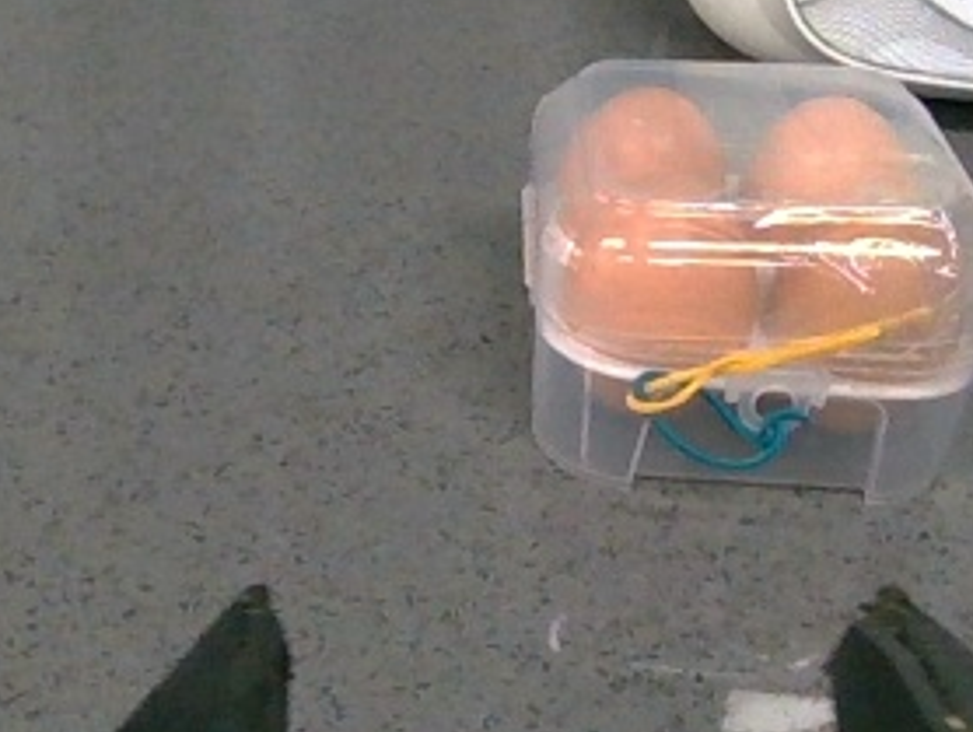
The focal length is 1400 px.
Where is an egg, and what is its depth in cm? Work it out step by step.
Pixel: (645, 145)
Endpoints: (572, 145), (722, 145)
Size in pixels = 722 - 572 = 150 px
Actual size: about 3.5 cm
Distance from the camera = focal length * actual size / size in pixels = 1400 * 3.5 / 150 = 32.7 cm
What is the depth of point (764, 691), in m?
0.262
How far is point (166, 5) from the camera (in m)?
0.569
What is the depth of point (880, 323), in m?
0.288
